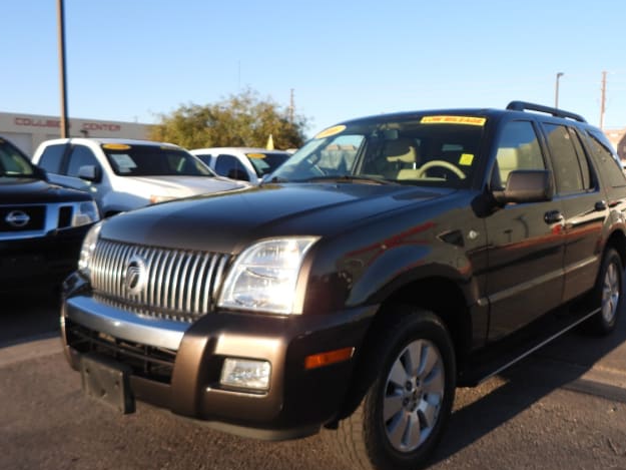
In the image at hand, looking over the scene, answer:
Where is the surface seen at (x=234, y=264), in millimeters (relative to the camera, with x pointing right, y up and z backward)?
(-312, -117, -2588)

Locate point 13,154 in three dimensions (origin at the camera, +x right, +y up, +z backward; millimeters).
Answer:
(-3277, 876, -7189)

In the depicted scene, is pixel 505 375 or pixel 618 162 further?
pixel 618 162

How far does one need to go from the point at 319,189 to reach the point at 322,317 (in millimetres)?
1188

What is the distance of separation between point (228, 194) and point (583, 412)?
2.43m

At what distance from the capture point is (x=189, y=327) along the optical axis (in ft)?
8.32

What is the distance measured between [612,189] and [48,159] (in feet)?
25.3

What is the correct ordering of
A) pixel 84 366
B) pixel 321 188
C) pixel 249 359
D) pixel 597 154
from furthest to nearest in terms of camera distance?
1. pixel 597 154
2. pixel 321 188
3. pixel 84 366
4. pixel 249 359

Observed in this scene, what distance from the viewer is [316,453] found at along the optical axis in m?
3.18

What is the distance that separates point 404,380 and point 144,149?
23.9 ft

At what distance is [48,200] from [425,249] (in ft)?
13.2

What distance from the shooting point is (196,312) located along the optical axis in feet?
8.58

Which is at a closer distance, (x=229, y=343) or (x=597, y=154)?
(x=229, y=343)

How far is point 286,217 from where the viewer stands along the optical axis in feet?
9.06

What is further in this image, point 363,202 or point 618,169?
point 618,169

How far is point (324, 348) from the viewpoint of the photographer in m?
2.46

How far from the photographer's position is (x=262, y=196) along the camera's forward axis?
335cm

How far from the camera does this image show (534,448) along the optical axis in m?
3.24

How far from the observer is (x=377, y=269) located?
2.68 meters

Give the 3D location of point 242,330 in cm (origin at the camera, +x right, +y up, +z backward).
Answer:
(-27, -36, -244)

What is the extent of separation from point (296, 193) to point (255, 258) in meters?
0.88

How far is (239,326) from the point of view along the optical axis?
246 cm

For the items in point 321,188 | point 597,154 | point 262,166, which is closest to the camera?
point 321,188
